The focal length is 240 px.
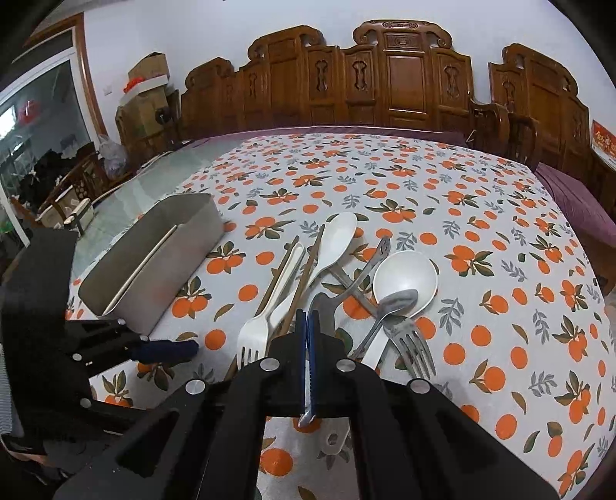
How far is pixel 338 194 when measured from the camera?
1.102 feet

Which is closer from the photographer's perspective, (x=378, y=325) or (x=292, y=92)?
(x=378, y=325)

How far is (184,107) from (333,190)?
1.98 meters

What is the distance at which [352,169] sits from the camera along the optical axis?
0.40 m

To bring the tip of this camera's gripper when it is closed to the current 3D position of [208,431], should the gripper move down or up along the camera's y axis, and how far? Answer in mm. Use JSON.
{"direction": "down", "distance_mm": 17}

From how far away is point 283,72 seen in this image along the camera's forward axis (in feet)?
3.56

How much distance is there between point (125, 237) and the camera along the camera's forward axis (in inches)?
10.25

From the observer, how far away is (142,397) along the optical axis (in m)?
0.15

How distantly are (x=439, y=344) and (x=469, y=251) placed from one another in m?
0.12

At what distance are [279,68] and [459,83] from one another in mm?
1019

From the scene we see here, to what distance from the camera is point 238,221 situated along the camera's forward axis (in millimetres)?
322

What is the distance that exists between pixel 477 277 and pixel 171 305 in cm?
32.2

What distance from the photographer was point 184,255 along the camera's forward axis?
24.2 centimetres

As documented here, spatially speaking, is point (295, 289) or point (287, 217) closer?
point (295, 289)

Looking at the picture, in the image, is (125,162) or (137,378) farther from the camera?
(125,162)

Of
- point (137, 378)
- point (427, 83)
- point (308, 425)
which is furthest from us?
point (427, 83)

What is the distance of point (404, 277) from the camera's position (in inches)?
7.41

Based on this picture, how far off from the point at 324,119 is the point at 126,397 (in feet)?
4.50

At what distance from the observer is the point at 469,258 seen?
211mm

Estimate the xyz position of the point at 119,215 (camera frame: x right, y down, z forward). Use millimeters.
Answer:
(-506, -119, 486)

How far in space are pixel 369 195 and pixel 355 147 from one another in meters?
0.23

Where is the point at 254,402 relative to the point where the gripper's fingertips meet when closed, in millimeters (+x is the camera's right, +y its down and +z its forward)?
(-16, 6, -70)

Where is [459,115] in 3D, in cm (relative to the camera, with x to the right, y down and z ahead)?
(74.1, -69.5, 81.0)

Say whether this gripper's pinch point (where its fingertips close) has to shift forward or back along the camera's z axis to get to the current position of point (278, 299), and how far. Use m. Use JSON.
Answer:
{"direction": "forward", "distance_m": 0.078}

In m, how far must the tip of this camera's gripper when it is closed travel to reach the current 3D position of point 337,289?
0.09

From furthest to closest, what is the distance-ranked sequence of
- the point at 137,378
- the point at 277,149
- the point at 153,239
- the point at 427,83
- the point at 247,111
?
the point at 247,111 → the point at 427,83 → the point at 277,149 → the point at 153,239 → the point at 137,378

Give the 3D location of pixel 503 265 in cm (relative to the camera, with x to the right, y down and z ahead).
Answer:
(21.5, 0.7, 19.4)
